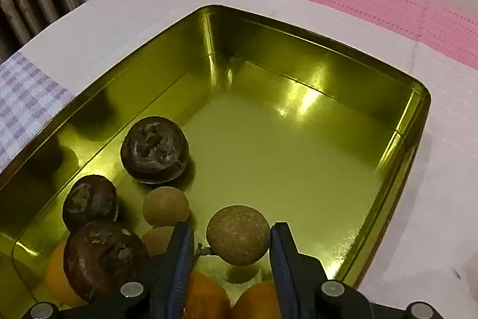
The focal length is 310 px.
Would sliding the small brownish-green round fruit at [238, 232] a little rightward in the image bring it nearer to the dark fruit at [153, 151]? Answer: No
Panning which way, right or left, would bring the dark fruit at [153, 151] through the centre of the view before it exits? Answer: Left
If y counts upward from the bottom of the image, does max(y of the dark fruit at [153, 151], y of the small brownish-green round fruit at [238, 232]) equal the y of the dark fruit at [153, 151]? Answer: Yes
